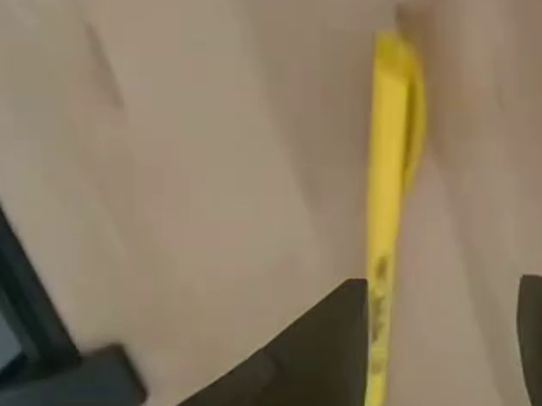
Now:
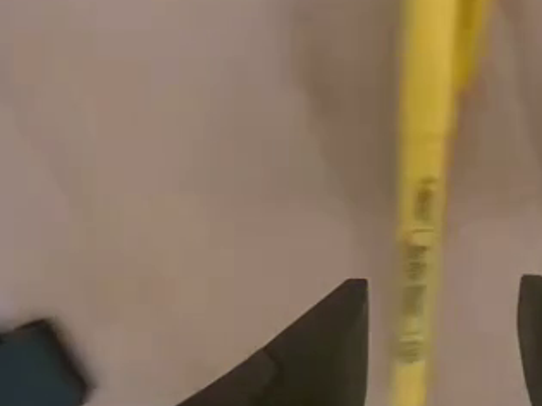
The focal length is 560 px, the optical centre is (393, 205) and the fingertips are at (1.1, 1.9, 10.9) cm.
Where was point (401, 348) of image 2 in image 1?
[372, 362]
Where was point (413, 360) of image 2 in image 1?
[378, 372]
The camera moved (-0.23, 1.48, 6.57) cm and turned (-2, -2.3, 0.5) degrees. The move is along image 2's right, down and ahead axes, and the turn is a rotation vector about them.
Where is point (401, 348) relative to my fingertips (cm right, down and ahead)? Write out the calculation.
Same point in image 1: (372, 362)
Lens distortion: small
With the camera's turn undone = (372, 362) rotated by (2, 2.3, -0.5) degrees = (396, 341)
Parallax in y = 341 - 348 = -7 px, too small to triangulate
Depth ~ 14.0 cm
Right of the camera = (x - centre x) * depth / focal length = (401 - 393) * 14.0 / 560 = 0.2 cm
Down from the camera = (y - centre y) * depth / focal length = (348 - 205) * 14.0 / 560 = 3.6 cm
Offset = (right, down, depth) - fingertips = (0.2, 3.6, 14.0) - (1.1, 1.9, 10.9) = (-0.9, 1.7, 3.1) cm
Would the fingertips close on that exact spot? no
